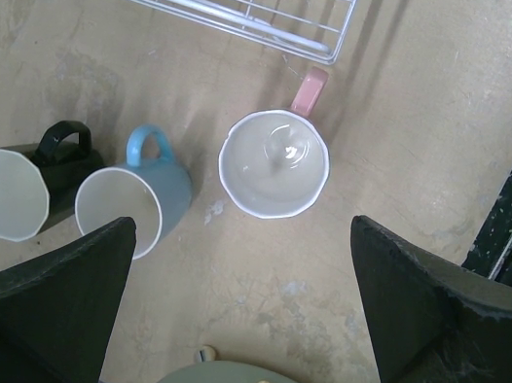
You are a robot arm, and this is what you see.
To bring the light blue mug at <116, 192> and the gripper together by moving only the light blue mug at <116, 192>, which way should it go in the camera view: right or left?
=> right
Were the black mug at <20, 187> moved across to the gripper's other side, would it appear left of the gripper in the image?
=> no
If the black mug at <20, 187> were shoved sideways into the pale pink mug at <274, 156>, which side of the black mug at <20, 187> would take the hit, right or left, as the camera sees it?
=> right
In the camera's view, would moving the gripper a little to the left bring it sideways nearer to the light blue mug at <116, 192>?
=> yes
